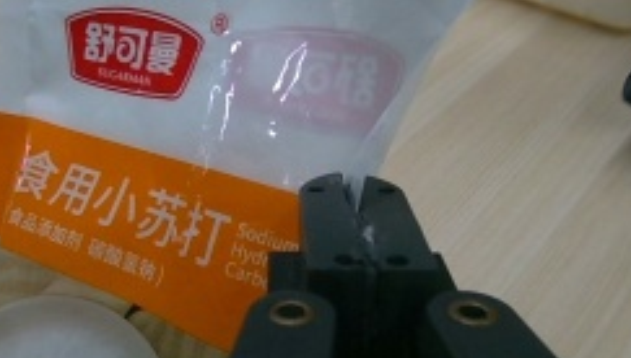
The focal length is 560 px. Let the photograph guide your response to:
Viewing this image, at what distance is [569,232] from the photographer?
0.240m

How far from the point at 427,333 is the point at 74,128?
0.114 m

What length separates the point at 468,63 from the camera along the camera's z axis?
333mm

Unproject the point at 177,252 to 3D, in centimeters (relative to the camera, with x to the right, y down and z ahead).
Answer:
(-3.2, 1.7, 12.9)

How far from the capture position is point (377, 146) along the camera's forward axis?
114mm

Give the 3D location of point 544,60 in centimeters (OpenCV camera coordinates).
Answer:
(13.3, -6.9, 33.0)

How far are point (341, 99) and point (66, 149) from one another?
0.254ft

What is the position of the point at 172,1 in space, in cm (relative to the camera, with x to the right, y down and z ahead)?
(-3.5, -4.4, 13.9)

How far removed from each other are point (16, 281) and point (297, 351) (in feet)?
0.348

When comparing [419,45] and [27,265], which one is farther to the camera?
[27,265]

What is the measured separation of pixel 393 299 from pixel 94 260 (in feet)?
0.279

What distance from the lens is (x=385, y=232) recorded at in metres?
0.091

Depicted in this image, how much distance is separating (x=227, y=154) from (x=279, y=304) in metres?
0.063

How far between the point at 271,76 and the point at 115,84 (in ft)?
0.147

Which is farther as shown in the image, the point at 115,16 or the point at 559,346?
the point at 559,346

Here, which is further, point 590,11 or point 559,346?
point 590,11

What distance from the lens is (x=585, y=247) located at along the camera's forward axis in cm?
23.4

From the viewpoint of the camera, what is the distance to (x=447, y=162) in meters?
0.274

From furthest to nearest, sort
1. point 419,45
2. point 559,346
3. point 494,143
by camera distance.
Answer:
1. point 494,143
2. point 559,346
3. point 419,45

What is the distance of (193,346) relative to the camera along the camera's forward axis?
123 millimetres

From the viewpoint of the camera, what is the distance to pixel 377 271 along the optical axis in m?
0.081

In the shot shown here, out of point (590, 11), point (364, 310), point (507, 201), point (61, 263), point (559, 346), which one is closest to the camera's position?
point (364, 310)

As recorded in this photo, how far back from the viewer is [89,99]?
0.147 meters
